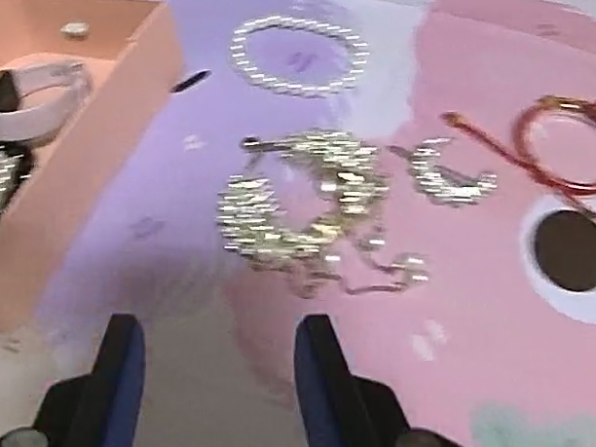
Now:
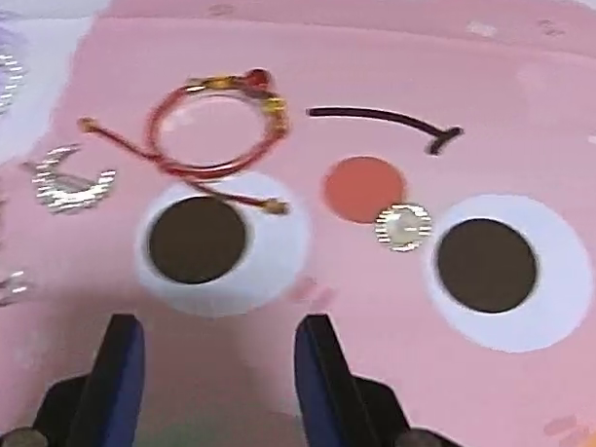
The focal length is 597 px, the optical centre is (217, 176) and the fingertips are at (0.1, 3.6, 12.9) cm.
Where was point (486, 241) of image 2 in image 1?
out of view
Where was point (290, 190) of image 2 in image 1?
out of view
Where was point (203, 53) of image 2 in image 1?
[542, 69]
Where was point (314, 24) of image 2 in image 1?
out of view
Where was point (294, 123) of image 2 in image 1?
out of view
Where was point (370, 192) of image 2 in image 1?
out of view
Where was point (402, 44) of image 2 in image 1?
out of view
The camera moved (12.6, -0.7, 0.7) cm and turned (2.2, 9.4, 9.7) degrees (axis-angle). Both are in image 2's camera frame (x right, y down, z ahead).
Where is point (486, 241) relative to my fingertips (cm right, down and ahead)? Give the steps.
Same point in image 1: out of view, so can't triangulate
Estimated depth: about 21.2 cm
Right of the camera: about 10.3 cm
Down from the camera: about 2.5 cm
Offset = (right, down, depth) - fingertips = (10.3, 2.5, 21.2) - (0.1, 3.6, 12.9) = (10.2, -1.1, 8.3) cm
Between the fingers? no
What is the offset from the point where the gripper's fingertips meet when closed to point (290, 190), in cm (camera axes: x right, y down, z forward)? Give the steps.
Same point in image 1: out of view, so can't triangulate
Estimated depth: about 24.3 cm
Right of the camera = (x - centre x) * depth / focal length = (290 - 217) * 24.3 / 597 = 3.0 cm
Down from the camera = (y - centre y) * depth / focal length = (190 - 176) * 24.3 / 597 = 0.6 cm
Offset = (right, down, depth) - fingertips = (3.0, 0.6, 24.3) - (0.1, 3.6, 12.9) = (2.9, -3.0, 11.4) cm
Between the fingers? no
